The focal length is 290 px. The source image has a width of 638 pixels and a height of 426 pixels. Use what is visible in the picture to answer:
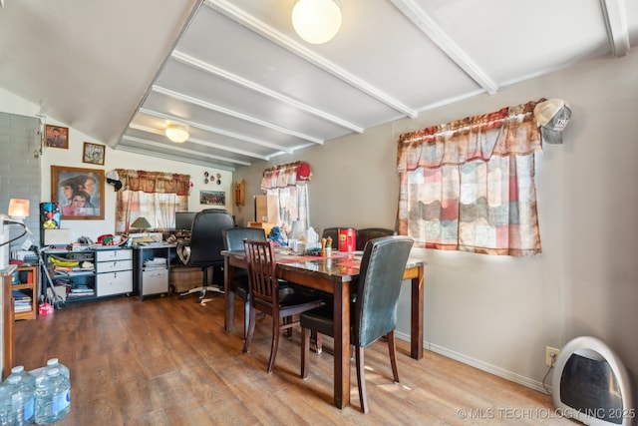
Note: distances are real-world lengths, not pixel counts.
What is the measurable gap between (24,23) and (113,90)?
679 mm

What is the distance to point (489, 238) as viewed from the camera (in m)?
2.20

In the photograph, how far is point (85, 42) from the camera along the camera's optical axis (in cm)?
211

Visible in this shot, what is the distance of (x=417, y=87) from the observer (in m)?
2.28

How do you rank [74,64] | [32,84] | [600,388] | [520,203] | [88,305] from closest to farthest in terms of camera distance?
[600,388]
[520,203]
[74,64]
[32,84]
[88,305]

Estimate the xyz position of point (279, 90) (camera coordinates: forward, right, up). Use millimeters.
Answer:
(2412, -328, 1020)

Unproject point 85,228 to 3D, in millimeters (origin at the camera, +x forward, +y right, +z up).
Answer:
(4324, -3487, -238)

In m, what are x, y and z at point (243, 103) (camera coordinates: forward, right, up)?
(2.71, -0.70, 1.03)

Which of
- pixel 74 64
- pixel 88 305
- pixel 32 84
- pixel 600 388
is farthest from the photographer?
pixel 88 305

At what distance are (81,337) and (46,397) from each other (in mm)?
1328

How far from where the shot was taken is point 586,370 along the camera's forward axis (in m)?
1.64

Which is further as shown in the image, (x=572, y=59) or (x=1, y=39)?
(x=1, y=39)

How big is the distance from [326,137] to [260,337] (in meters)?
2.39

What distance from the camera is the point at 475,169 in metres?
2.30

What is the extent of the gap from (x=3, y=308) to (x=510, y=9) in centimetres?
325

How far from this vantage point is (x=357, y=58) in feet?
6.29

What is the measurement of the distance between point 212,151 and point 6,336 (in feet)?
11.1

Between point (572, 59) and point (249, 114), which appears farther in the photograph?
point (249, 114)

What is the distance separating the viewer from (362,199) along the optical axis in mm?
3244

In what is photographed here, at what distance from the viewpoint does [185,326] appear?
2998mm

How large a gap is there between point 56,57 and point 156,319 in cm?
263

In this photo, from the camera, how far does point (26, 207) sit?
173cm

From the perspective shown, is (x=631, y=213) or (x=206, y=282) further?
(x=206, y=282)
